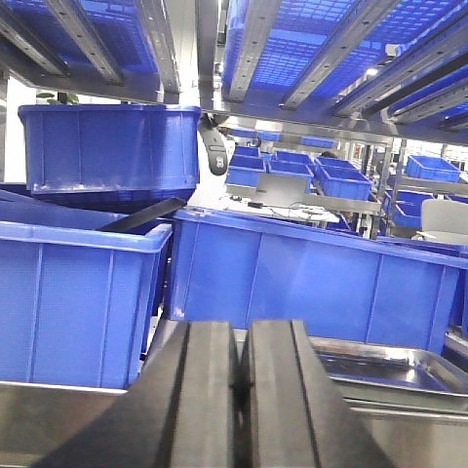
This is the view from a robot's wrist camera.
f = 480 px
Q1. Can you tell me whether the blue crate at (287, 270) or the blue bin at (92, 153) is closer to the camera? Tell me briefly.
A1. I'd say the blue crate.

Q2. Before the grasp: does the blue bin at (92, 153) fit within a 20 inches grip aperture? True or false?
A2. True.

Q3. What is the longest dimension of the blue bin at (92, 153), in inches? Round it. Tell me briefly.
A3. Best guess, 13 inches.

